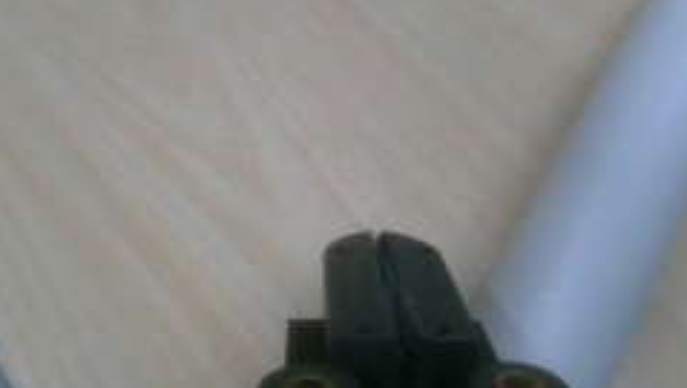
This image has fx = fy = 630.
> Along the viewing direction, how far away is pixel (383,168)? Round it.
About 0.14 metres from the camera.
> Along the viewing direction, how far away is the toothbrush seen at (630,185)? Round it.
About 0.12 metres from the camera.
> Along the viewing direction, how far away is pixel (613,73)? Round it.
About 0.14 metres from the camera.
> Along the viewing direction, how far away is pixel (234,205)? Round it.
About 0.14 metres from the camera.
